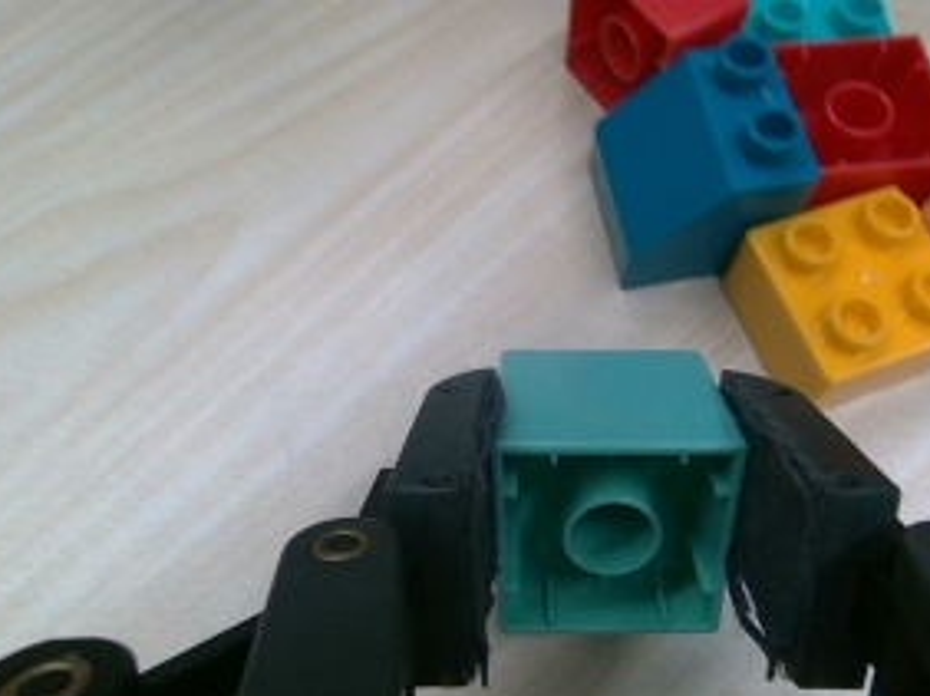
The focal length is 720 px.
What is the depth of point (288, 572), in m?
0.07
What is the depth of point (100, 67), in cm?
16.5
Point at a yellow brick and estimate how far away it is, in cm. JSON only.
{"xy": [845, 288], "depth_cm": 12.5}
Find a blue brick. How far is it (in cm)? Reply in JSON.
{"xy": [704, 169], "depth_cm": 12.5}
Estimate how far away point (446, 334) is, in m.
0.14
